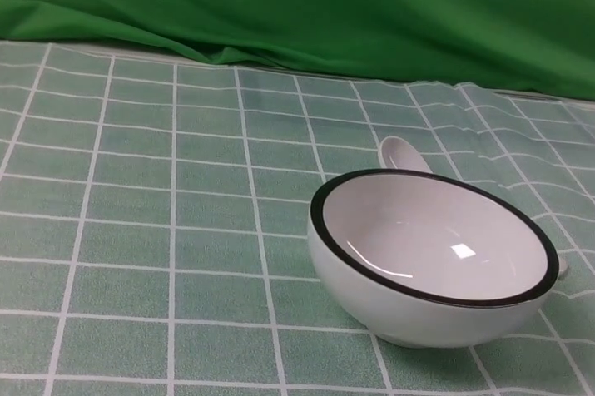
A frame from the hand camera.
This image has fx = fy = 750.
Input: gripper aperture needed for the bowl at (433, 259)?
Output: Roughly 4.4 in
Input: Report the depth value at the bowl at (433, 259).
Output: Roughly 14.7 in
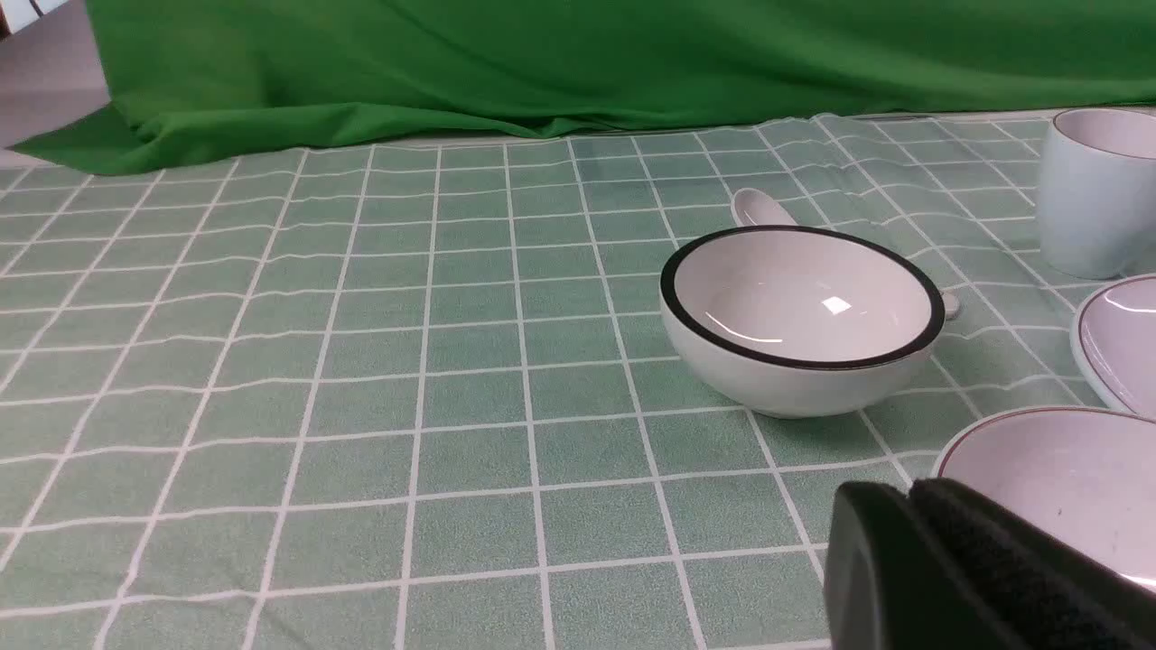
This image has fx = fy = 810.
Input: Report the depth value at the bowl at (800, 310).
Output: Roughly 14.7 in
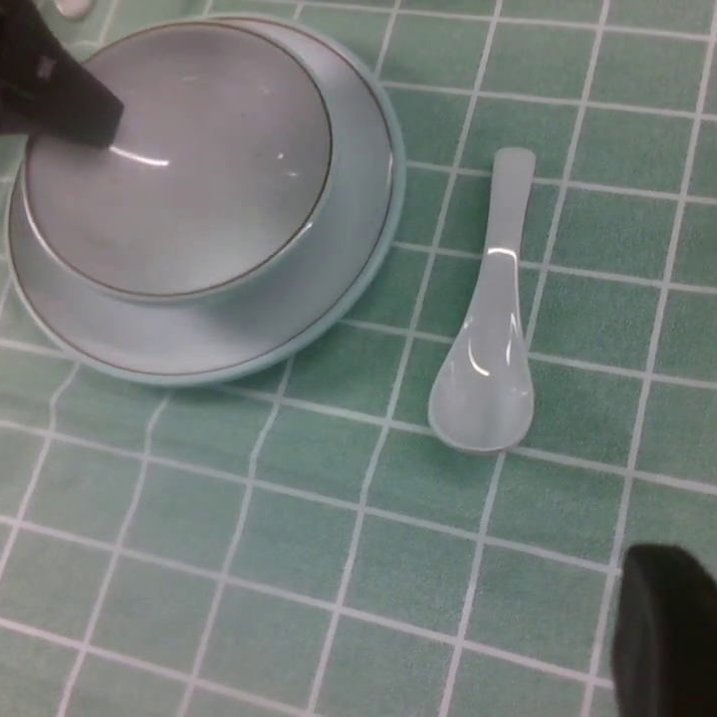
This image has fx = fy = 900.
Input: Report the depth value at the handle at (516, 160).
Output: Roughly 15.1 in
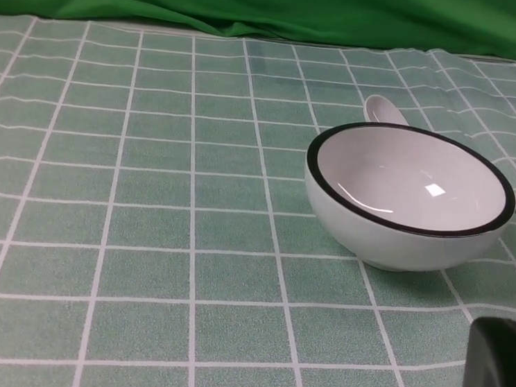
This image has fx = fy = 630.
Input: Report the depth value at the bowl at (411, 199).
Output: Roughly 14.7 in
